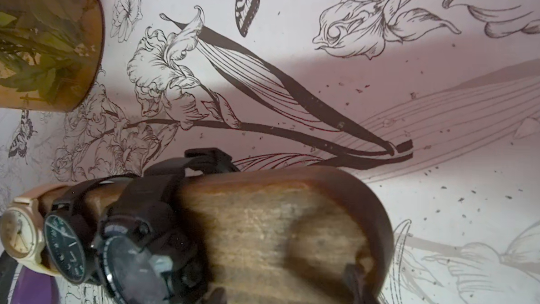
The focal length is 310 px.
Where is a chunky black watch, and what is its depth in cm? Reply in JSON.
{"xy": [150, 258], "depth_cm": 11.8}
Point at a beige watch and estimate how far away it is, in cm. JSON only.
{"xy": [22, 241], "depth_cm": 18.8}
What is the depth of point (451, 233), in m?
0.154
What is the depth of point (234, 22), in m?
0.241
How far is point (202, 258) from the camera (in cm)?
12.4
